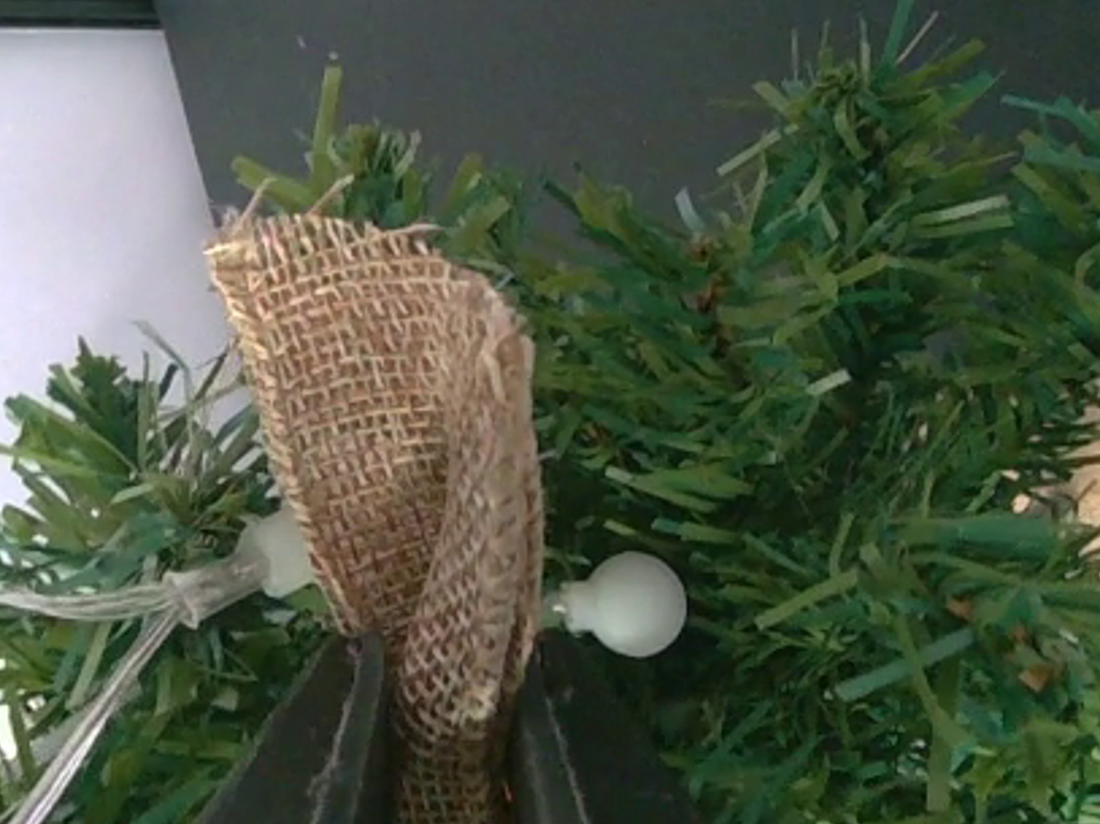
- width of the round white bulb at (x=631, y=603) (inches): 0.6
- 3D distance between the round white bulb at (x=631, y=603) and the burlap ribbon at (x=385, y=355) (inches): 2.8
